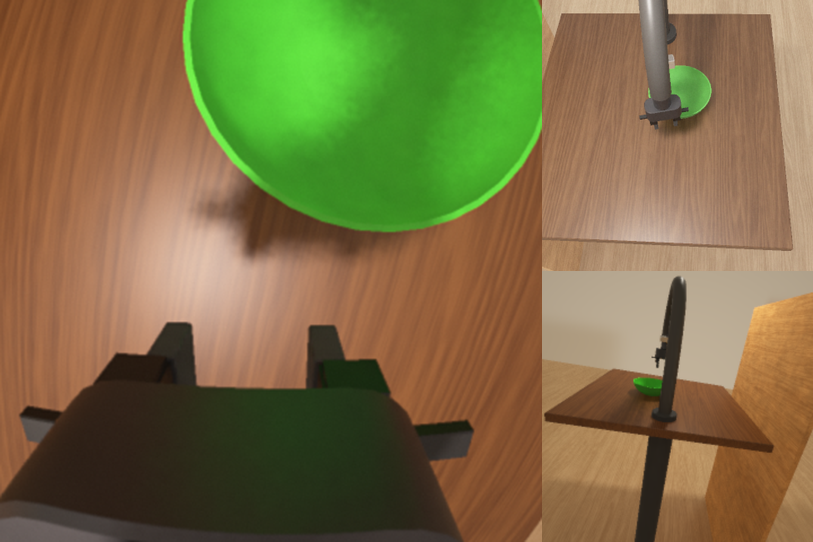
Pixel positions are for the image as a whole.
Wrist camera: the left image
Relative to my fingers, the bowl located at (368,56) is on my right.
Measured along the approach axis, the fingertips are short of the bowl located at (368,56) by 0.099 m.
